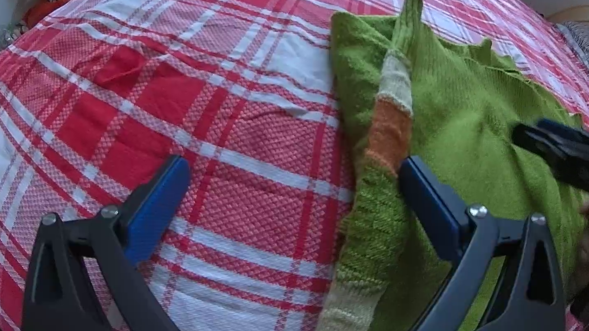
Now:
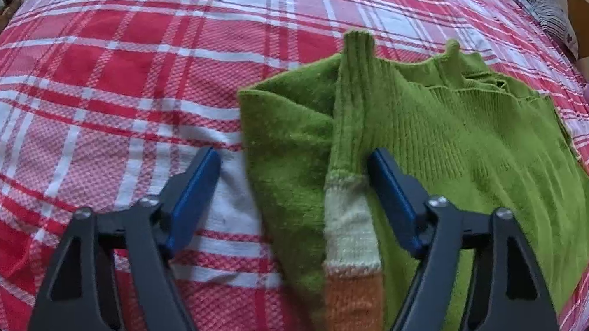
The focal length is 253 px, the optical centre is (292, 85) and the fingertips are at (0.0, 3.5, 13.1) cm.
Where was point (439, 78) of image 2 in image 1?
[470, 57]
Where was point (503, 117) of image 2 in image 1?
[523, 102]
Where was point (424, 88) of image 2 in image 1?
[456, 56]
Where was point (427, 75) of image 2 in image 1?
[461, 53]
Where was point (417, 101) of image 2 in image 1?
[449, 58]
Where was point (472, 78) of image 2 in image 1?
[501, 68]
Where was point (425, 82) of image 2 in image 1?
[458, 53]
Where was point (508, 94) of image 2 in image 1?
[530, 87]
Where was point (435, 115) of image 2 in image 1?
[462, 71]
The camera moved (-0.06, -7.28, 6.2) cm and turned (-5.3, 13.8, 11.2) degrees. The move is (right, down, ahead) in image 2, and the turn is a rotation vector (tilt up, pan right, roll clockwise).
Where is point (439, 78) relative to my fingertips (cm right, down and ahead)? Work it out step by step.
Same point in image 1: (470, 57)
Lens distortion: too large to triangulate
Depth ≈ 17.0 cm
Right of the camera ≈ 11.3 cm
Down from the camera ≈ -0.5 cm
From the fingertips = (right, down, depth) - fingertips = (11.3, -0.5, 17.0) - (0.0, 3.5, 13.1) = (11.3, -4.0, 3.9) cm
Would closing now pinch that exact spot? no
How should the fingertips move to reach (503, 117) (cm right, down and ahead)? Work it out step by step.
Same point in image 1: (523, 102)
Lens distortion: too large to triangulate
Depth ≈ 15.4 cm
Right of the camera ≈ 17.7 cm
Down from the camera ≈ 2.7 cm
From the fingertips = (right, down, depth) - fingertips = (17.7, 2.7, 15.4) - (0.0, 3.5, 13.1) = (17.7, -0.8, 2.3) cm
Would closing now pinch that exact spot? no
